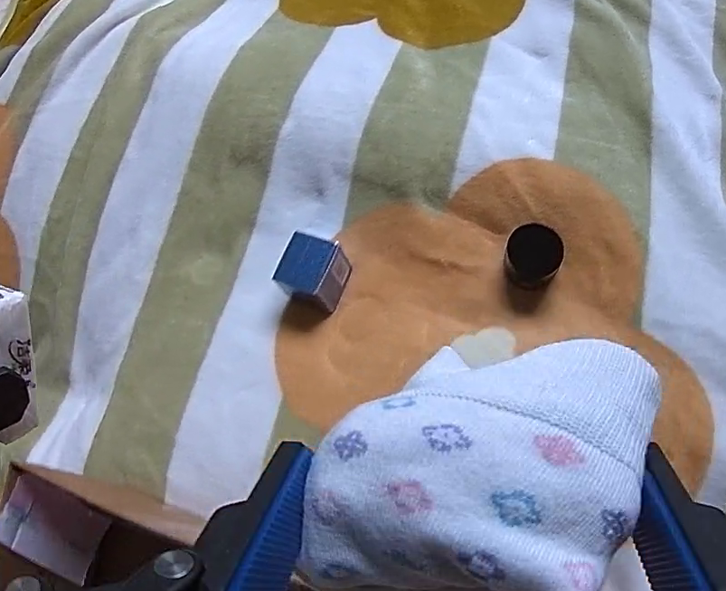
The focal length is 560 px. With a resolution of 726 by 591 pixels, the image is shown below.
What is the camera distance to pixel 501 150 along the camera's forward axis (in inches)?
13.96

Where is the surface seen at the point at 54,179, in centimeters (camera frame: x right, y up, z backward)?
(-26.9, 9.8, -42.2)

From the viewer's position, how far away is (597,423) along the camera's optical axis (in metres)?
0.096

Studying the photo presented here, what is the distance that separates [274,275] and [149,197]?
14.3 centimetres

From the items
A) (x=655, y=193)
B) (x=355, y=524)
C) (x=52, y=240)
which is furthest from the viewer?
(x=52, y=240)

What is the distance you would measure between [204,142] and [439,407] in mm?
365

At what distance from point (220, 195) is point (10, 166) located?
0.225 meters

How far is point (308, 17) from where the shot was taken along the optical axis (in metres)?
0.455

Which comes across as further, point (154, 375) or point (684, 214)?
point (154, 375)

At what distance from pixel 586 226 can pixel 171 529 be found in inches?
11.37

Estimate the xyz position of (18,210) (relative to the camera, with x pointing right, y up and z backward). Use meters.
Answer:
(-0.308, 0.075, -0.422)

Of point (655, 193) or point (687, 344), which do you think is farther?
point (655, 193)

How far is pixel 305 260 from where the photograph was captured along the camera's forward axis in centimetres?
34.4

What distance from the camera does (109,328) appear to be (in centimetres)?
38.9

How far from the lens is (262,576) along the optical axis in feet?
0.267

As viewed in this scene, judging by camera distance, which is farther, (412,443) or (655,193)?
(655,193)

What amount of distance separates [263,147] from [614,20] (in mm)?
299

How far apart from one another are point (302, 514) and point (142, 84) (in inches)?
17.09

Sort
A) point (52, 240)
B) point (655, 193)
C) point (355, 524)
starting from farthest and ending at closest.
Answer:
point (52, 240) → point (655, 193) → point (355, 524)

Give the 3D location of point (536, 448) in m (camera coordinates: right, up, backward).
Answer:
(0.030, -0.027, -0.092)

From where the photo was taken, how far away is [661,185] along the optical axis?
1.076ft

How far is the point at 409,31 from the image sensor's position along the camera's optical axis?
1.398 ft

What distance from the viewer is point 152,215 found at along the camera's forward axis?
0.405 meters
